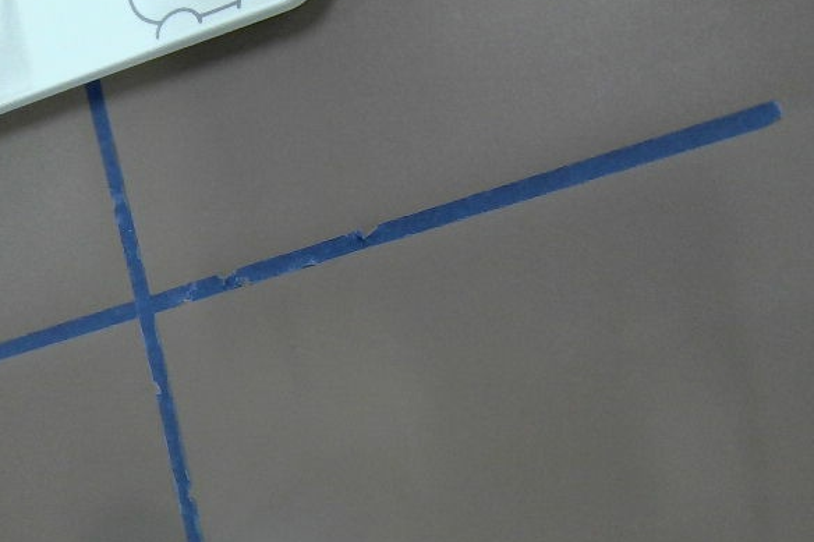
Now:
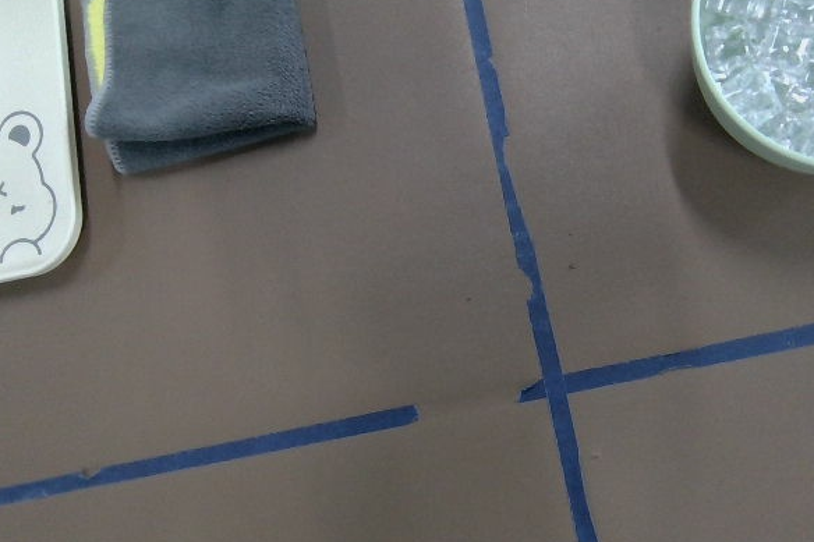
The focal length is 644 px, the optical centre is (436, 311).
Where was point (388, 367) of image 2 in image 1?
[736, 61]
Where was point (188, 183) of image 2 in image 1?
out of view
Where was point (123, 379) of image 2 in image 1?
[397, 121]
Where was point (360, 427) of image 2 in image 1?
[704, 137]
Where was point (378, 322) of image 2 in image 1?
[719, 9]
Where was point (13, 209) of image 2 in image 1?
out of view
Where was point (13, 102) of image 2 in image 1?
out of view
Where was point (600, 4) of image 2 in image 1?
out of view
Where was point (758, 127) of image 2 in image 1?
out of view
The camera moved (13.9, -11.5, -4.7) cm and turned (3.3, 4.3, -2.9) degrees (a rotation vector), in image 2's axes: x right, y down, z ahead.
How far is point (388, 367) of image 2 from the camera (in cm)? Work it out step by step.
Match in image 1: (736, 61)
Lens distortion: small
Corrected for the turn = (736, 61) rotated by (-3.3, -4.3, 2.9) degrees = (685, 123)
Disparity in x = 685 - 388 = 297 px
Pixels from centre = 685 - 436 = 249 px
Depth = (focal length * move right - pixels from centre * move ahead) / disparity = (644 * 13.9 - 249 * (-4.7)) / 297 = (8951.6 - (-1170.3)) / 297 = 10121.9 / 297 = 34.1 cm
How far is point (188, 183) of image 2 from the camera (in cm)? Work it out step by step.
Match in image 1: out of view, so can't triangulate
Depth ~ 36.9 cm
